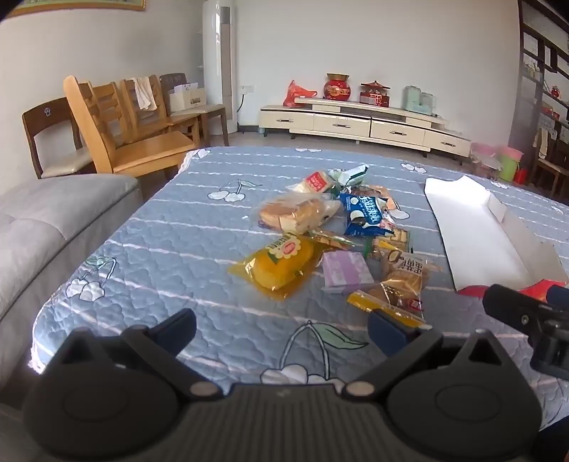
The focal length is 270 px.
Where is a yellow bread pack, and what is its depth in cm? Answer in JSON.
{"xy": [277, 268], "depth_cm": 27.1}
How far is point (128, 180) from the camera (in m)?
0.705
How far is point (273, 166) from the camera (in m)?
0.545
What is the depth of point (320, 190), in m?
0.415
